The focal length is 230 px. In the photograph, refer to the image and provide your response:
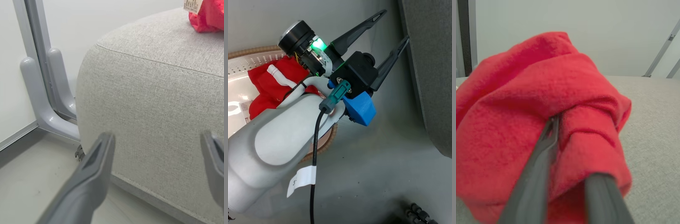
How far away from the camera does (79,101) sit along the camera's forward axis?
0.414 m

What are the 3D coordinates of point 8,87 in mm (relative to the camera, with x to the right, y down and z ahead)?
(-228, -55, 578)

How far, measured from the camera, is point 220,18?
259 mm

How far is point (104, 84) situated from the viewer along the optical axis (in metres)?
0.352

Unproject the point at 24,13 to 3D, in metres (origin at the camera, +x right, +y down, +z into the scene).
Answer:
(-0.187, -0.215, 0.554)

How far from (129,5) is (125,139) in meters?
0.635

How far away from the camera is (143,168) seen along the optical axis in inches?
14.16

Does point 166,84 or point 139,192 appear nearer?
point 166,84

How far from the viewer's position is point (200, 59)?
0.270 meters

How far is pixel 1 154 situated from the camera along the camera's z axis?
68.7cm

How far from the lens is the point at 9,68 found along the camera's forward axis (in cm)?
56.7

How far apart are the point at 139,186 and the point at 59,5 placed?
493 mm

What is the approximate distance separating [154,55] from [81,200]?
0.261 metres

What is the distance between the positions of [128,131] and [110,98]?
5.6cm

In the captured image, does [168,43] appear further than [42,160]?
No

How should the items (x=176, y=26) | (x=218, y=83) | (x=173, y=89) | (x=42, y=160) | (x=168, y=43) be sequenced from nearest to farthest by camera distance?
(x=218, y=83) < (x=173, y=89) < (x=168, y=43) < (x=176, y=26) < (x=42, y=160)

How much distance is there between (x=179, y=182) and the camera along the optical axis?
31.9cm

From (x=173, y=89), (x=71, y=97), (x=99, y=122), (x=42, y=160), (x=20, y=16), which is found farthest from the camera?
(x=71, y=97)

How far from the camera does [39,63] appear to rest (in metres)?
0.643

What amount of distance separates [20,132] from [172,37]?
18.80 inches

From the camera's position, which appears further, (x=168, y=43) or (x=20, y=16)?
(x=20, y=16)

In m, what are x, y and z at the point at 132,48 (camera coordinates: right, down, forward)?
(0.030, -0.092, 0.332)

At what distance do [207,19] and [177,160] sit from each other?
19.2cm
